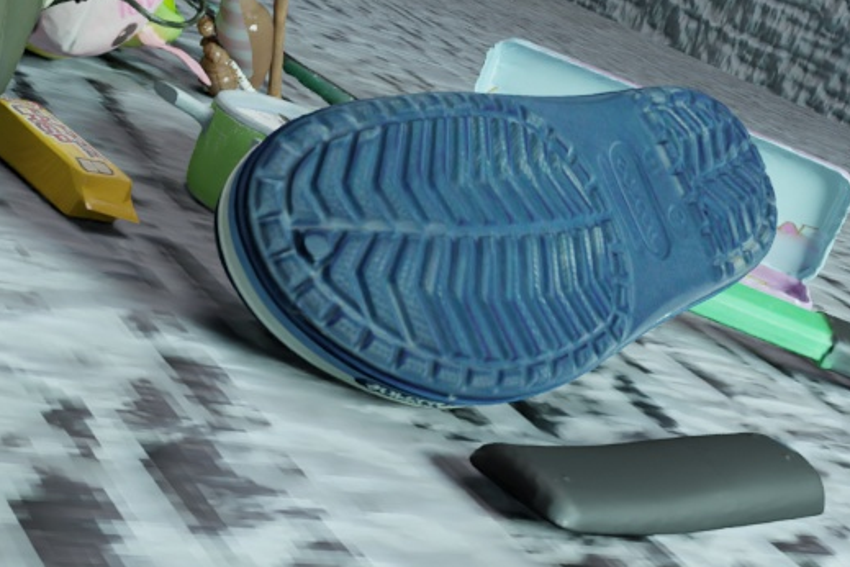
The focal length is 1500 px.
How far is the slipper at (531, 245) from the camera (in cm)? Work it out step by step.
Edges: (219, 252), (773, 241)
Real size across the line of sight ≈ 19.9 cm
Size in the image = √((773 − 219)² + (252 − 241)²) = 554 px
Distance from the camera = focal length × real size / size in the image = 1500 × 19.9 / 554 = 53.9 cm
